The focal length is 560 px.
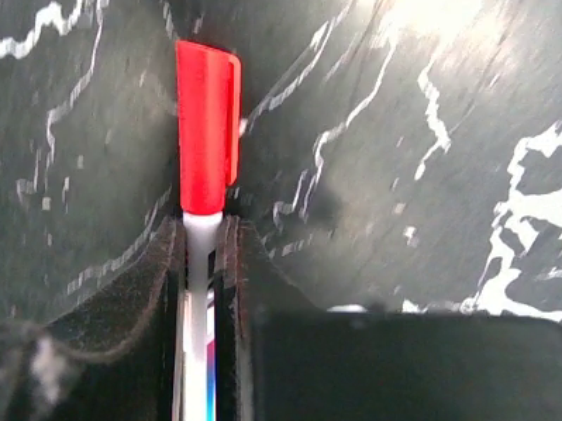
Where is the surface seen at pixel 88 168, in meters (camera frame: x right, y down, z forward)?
(-0.052, -0.011, 0.145)

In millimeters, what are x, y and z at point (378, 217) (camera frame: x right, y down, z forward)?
(26, 2, 153)

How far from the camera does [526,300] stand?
16.6 centimetres

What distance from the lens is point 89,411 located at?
0.052 meters

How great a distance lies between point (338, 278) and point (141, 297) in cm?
8.4

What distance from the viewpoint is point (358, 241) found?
0.513 feet

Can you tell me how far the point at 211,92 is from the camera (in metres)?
0.125

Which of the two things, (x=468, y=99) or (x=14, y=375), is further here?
(x=468, y=99)

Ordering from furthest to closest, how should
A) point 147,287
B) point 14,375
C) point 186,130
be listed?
point 186,130 > point 147,287 > point 14,375

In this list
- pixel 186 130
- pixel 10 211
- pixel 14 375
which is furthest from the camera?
pixel 10 211

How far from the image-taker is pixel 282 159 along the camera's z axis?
0.145m

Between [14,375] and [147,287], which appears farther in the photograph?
[147,287]

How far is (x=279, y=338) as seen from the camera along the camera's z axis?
4.1 cm

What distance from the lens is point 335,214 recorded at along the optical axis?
0.500 ft

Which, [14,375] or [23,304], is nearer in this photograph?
[14,375]

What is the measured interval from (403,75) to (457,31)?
0.051 feet

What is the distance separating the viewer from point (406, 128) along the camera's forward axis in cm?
14.2

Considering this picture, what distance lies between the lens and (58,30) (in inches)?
5.05

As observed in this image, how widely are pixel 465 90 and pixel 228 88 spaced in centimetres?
5.8

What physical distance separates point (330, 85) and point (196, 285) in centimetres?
6.1

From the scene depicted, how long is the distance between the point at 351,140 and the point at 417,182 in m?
0.021

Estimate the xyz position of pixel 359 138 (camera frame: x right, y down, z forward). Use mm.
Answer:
(20, -19, 143)

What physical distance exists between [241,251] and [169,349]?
2.4 cm
